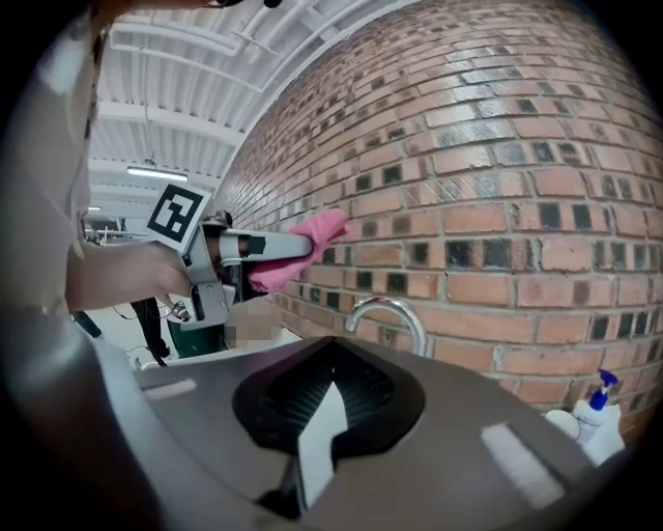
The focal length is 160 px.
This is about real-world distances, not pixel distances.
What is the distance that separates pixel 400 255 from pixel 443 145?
0.25 meters

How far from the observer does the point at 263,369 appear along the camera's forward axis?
6.1cm

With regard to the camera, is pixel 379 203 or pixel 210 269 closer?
pixel 210 269

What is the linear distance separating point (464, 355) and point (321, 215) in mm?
344

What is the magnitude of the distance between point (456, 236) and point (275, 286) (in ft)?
0.99

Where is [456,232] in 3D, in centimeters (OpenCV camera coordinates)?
(22.0, -5.3, 23.5)

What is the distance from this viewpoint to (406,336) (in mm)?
290

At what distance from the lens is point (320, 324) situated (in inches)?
18.18

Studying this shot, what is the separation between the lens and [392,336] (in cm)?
31.2

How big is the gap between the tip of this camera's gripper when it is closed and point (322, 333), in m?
0.39

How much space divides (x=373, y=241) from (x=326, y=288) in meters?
0.19

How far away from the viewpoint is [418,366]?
0.06 m

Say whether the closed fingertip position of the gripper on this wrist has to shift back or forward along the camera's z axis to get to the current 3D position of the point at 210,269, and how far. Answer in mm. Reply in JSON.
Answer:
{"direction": "forward", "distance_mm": 20}

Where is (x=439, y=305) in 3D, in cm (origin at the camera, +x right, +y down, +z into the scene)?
(19.7, 8.0, 25.2)

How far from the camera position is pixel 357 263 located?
0.38 metres

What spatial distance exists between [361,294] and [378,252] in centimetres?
10.8

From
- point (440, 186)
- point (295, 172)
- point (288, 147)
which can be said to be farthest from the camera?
point (288, 147)

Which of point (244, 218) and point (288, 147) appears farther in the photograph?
point (244, 218)

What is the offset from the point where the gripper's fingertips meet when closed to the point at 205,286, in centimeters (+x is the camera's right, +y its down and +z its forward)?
(-12.5, -2.8, 2.9)

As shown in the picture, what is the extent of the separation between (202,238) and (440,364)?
0.20m

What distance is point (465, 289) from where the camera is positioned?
0.22 m

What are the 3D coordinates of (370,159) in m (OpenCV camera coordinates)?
(0.095, -0.264, 0.353)

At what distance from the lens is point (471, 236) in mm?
217

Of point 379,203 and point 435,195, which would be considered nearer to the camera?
point 435,195

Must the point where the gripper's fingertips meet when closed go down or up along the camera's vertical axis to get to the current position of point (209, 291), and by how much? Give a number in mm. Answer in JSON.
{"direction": "up", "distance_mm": 22}

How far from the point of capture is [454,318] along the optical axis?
0.762ft

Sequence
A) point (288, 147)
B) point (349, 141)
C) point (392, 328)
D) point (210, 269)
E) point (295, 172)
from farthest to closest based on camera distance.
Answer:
point (288, 147) → point (295, 172) → point (349, 141) → point (392, 328) → point (210, 269)
